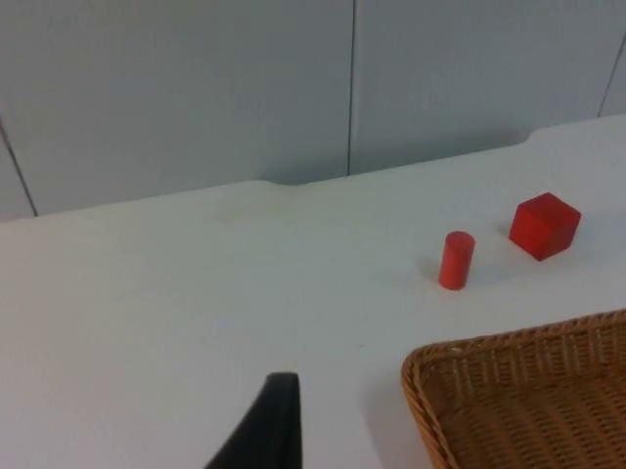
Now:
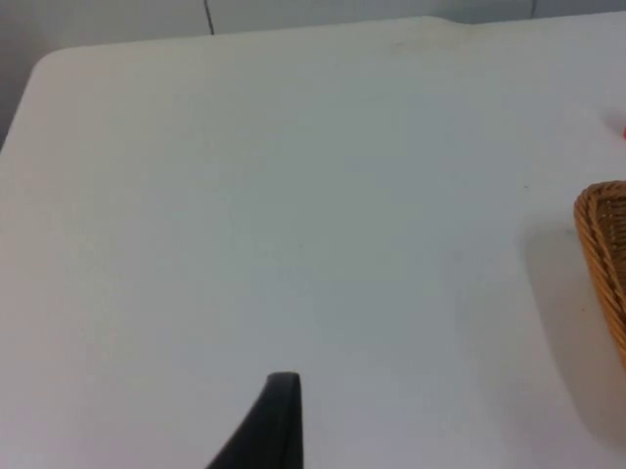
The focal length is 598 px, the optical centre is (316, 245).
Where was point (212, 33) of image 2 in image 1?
[35, 215]
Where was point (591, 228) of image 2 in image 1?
[417, 396]
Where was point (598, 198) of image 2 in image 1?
[420, 364]
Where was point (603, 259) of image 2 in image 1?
[432, 428]
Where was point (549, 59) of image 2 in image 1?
[365, 213]
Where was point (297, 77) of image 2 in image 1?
[130, 254]
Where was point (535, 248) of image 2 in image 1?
[376, 410]
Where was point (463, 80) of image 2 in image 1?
[292, 241]
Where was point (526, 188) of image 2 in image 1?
[361, 346]
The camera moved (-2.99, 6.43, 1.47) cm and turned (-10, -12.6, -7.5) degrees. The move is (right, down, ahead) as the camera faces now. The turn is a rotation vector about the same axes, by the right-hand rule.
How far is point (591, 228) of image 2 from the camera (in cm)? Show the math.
In image 1: (417, 396)
Lens distortion: small
Corrected for the turn = (417, 396) rotated by (10, 12.6, 7.5) degrees = (539, 315)
Disparity in y = 315 - 228 = 87 px
Pixels from centre = 315 - 245 = 70 px
Depth = (focal length × move down - pixels from centre × move ahead) / disparity = (598 × 6.43 - 70 × 1.47) / 87 = (3845.14 - 102.9) / 87 = 3742.24 / 87 = 43.0 cm
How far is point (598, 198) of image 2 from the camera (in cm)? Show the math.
In image 1: (420, 364)
Lens distortion: small
Corrected for the turn = (420, 364) rotated by (10, 12.6, 7.5) degrees = (549, 284)
Disparity in y = 284 - 198 = 86 px
Pixels from centre = 284 - 245 = 39 px
Depth = (focal length × move down - pixels from centre × move ahead) / disparity = (598 × 6.43 - 39 × 1.47) / 86 = (3845.14 - 57.33) / 86 = 3787.81 / 86 = 44.0 cm
